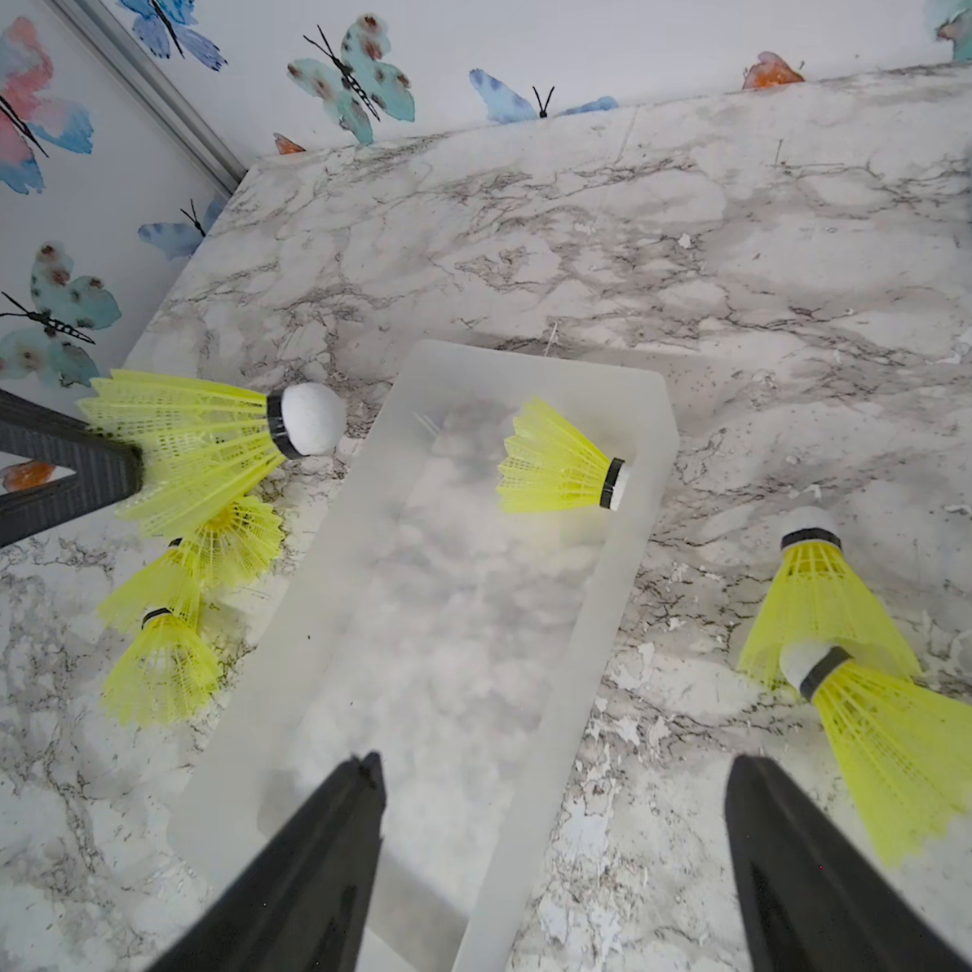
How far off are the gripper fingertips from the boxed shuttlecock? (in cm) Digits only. 20.3
